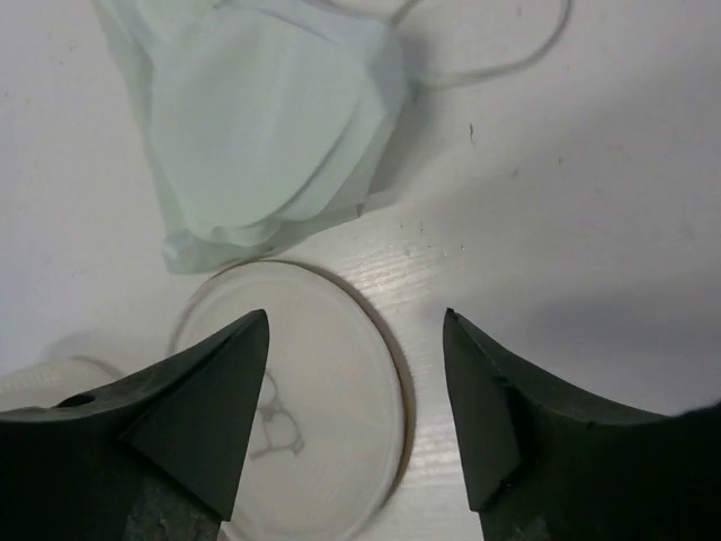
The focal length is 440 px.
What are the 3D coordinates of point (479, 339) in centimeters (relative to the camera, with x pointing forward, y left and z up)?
(11.5, -2.8, -1.8)

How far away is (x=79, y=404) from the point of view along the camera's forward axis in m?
0.074

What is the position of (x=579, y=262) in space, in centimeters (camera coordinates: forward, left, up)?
(19.6, -9.3, 0.3)

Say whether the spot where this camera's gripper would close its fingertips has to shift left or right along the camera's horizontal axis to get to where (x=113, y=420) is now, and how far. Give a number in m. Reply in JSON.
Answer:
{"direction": "left", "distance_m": 0.031}

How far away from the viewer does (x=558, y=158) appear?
200mm

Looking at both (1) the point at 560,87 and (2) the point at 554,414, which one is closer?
(2) the point at 554,414

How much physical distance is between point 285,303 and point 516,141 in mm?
149

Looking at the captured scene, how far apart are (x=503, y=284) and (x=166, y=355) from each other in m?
0.216

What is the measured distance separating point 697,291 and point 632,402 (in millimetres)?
53

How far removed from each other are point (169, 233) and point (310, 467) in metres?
0.171

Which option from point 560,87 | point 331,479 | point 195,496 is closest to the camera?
point 195,496

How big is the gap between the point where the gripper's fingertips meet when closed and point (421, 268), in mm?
83

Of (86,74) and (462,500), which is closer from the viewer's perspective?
(462,500)

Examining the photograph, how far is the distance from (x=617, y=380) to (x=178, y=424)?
0.179 m

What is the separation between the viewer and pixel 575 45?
0.198 m

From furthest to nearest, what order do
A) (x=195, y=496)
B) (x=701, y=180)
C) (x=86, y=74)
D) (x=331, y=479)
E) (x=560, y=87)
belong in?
1. (x=86, y=74)
2. (x=331, y=479)
3. (x=560, y=87)
4. (x=701, y=180)
5. (x=195, y=496)

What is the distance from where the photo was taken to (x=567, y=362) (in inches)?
7.75

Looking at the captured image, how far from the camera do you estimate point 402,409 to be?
225 millimetres

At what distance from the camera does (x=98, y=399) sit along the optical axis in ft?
0.249

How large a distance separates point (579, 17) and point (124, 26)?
0.974 ft

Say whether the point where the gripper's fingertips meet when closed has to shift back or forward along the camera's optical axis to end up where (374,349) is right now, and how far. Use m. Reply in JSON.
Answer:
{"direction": "forward", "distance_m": 0.082}

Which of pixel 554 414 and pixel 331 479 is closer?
pixel 554 414

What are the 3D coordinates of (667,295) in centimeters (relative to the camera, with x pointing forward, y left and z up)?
(18.3, -12.4, -1.1)

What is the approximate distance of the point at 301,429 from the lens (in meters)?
0.247

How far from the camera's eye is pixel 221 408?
0.345 ft

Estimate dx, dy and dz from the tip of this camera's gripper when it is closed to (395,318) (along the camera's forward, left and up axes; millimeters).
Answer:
(79, -19, -7)

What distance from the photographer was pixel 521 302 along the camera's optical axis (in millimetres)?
205
